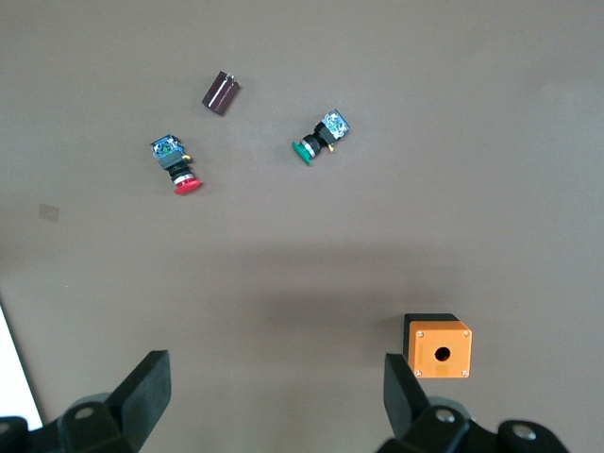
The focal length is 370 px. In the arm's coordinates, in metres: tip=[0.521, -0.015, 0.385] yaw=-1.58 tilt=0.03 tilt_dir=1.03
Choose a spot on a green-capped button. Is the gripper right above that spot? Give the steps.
Green-capped button: at (320, 139)
Going straight down, the gripper lands at: (300, 241)
Error right in the picture ≈ 0.031 m
Error up in the picture ≈ 0.146 m
Picture right, in the arm's axes = (cos(yaw), sin(yaw)) = (cos(-1.58), sin(-1.58)) = (-0.009, -1.000)
Picture up, in the arm's axes = (-sin(yaw), cos(yaw)) = (1.000, -0.009)
Move = error right · picture right + error up · picture up = 0.031 · (-0.009, -1.000) + 0.146 · (1.000, -0.009) = (0.146, -0.032) m
Goal = tip + move = (0.521, -0.015) + (0.146, -0.032) = (0.667, -0.047) m
Length of the move = √(0.146² + (-0.032)²) = 0.149 m
Lined up (within 0.02 m)? 0.149 ≥ 0.02, so no
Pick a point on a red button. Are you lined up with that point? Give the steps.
Red button: at (176, 163)
Going straight down, the gripper lands at: (300, 241)
Error right in the picture ≈ -0.171 m
Error up in the picture ≈ 0.115 m
Picture right, in the arm's axes = (cos(yaw), sin(yaw)) = (cos(-1.58), sin(-1.58)) = (-0.009, -1.000)
Picture up, in the arm's axes = (-sin(yaw), cos(yaw)) = (1.000, -0.009)
Move = error right · picture right + error up · picture up = -0.171 · (-0.009, -1.000) + 0.115 · (1.000, -0.009) = (0.117, 0.170) m
Goal = tip + move = (0.521, -0.015) + (0.117, 0.170) = (0.638, 0.155) m
Length of the move = √(0.117² + 0.170²) = 0.206 m
Lined up (within 0.02 m)? 0.206 ≥ 0.02, so no
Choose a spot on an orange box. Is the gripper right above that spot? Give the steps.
Orange box: at (439, 346)
Going straight down, the gripper lands at: (300, 241)
Error right in the picture ≈ 0.192 m
Error up in the picture ≈ -0.143 m
Picture right, in the arm's axes = (cos(yaw), sin(yaw)) = (cos(-1.58), sin(-1.58)) = (-0.009, -1.000)
Picture up, in the arm's axes = (-sin(yaw), cos(yaw)) = (1.000, -0.009)
Move = error right · picture right + error up · picture up = 0.192 · (-0.009, -1.000) + (-0.143) · (1.000, -0.009) = (-0.145, -0.191) m
Goal = tip + move = (0.521, -0.015) + (-0.145, -0.191) = (0.376, -0.206) m
Length of the move = √((-0.145)² + (-0.191)²) = 0.240 m
Lined up (within 0.02 m)? 0.240 ≥ 0.02, so no
